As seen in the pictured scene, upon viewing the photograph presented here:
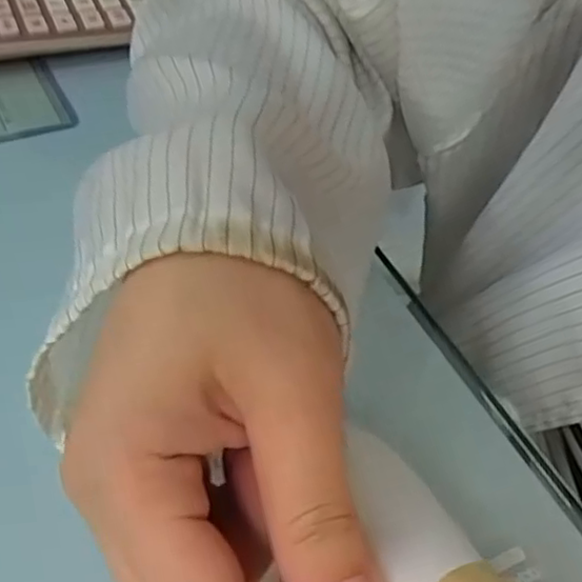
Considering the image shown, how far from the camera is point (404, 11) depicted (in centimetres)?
28.1

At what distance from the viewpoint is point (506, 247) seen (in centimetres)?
29.8

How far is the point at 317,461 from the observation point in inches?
5.73

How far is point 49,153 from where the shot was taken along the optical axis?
339 mm

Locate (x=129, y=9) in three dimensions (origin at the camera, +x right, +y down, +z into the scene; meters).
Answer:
(-0.092, -0.159, 0.404)

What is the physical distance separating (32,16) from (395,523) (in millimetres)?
344

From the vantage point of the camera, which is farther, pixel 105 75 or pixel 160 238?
pixel 105 75

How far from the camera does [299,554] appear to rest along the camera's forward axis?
0.143m

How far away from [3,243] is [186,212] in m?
0.188

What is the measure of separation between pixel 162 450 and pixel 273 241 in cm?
5.2

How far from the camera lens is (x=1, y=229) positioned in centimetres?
31.6

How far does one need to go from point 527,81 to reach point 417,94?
42 millimetres

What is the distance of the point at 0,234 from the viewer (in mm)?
315

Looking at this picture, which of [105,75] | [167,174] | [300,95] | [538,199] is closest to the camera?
[167,174]

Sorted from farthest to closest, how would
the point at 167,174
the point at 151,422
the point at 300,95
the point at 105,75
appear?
the point at 105,75 → the point at 300,95 → the point at 167,174 → the point at 151,422

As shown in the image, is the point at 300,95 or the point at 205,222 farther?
the point at 300,95

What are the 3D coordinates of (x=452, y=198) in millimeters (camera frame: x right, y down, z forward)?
(75, -43, 341)

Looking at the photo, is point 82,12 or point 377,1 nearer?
point 377,1

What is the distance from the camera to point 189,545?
138 millimetres

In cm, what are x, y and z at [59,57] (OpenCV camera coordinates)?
(-12.9, -12.9, 38.7)

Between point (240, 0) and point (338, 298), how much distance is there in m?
0.152

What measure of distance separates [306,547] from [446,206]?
23.7 cm

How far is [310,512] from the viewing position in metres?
0.144
